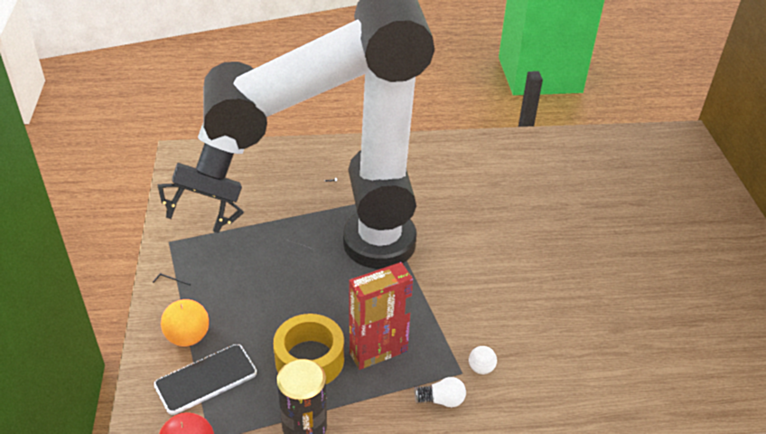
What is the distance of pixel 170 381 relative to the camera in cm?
122.9

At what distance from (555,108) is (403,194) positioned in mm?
1938

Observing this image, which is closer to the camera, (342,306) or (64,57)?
(342,306)

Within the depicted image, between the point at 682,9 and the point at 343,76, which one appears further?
the point at 682,9

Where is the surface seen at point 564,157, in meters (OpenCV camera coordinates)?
(0.376, -0.123, 1.676)

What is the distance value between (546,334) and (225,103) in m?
0.637

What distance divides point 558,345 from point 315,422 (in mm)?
428

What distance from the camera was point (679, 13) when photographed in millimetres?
3711

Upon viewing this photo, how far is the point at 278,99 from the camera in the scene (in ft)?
4.113

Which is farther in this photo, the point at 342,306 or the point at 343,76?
the point at 342,306

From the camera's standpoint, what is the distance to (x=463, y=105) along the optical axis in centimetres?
311.9

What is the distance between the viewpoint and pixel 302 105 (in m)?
3.090

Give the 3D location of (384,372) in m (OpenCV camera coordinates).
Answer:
(0.002, 0.243, 1.261)

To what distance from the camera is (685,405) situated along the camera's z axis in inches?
48.54

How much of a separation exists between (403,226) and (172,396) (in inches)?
19.63

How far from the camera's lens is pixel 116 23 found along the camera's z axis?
3.307 m

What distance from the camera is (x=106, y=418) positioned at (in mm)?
2054
